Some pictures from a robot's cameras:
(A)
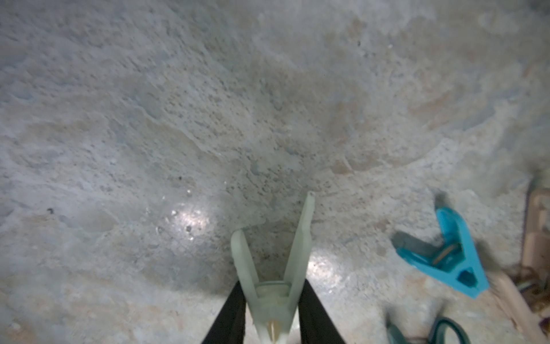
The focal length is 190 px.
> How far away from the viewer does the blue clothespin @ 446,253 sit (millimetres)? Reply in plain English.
Somewhere near 89 millimetres.
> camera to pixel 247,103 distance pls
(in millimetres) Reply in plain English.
75 millimetres.
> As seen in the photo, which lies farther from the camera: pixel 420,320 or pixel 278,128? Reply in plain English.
It's pixel 420,320.
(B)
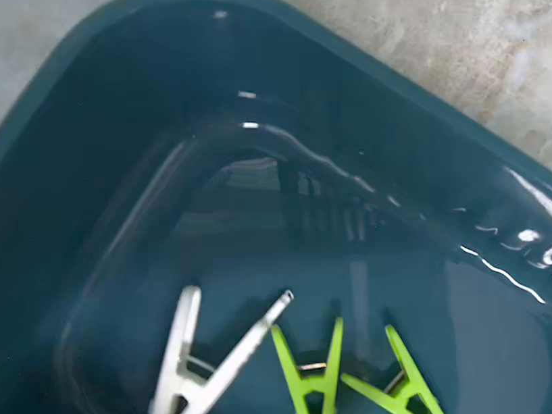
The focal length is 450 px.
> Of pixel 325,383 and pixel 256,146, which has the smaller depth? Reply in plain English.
Pixel 325,383 is closer.
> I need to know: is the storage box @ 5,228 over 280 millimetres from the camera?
Nope.
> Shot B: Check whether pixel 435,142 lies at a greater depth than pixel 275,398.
Nope.
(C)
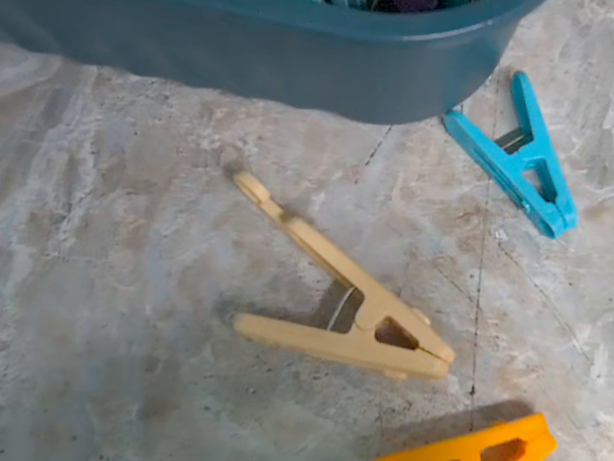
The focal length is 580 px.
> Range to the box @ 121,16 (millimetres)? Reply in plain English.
About 147 millimetres.
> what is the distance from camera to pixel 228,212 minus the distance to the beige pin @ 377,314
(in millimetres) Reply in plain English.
by 27 millimetres
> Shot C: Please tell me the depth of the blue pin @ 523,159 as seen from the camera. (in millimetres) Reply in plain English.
165 millimetres.
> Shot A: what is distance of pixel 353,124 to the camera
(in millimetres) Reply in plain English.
I'd estimate 79 millimetres.
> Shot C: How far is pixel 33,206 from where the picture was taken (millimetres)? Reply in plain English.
About 189 millimetres from the camera.
